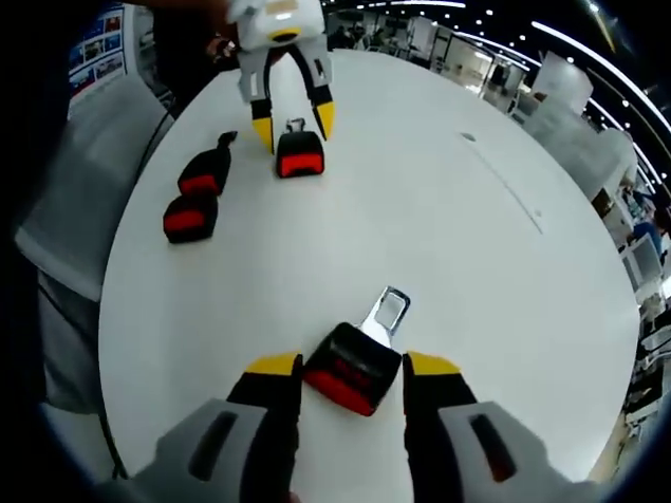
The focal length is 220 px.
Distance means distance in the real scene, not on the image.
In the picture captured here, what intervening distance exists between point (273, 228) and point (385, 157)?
0.17 m

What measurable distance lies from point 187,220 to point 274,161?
13.2 cm

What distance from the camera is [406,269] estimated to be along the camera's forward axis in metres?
0.18

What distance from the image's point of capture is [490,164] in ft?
1.02

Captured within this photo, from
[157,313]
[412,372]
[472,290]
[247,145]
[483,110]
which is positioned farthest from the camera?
[483,110]

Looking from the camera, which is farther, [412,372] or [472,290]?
[472,290]

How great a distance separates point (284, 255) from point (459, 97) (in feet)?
2.87

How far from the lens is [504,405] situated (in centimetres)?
11.4

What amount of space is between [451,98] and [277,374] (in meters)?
0.85

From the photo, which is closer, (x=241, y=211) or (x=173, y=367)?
(x=173, y=367)

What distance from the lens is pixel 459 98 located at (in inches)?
23.04

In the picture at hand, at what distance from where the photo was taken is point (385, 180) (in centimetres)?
24.3

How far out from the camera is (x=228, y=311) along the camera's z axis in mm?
151

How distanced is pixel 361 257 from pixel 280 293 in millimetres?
72

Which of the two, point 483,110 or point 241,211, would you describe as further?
point 483,110

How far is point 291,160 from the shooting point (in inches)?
8.35

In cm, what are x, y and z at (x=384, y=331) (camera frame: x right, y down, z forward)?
(3.5, 5.7, 15.0)

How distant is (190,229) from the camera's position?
0.552 feet

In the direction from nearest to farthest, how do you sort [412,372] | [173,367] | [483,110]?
[412,372], [173,367], [483,110]

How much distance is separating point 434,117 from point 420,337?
0.46 m

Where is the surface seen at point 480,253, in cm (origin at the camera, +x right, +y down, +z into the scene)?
(14.9, 0.1, 19.7)

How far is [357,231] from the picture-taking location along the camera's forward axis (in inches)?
7.83

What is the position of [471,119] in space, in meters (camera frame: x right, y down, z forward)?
(0.366, -0.362, 0.446)
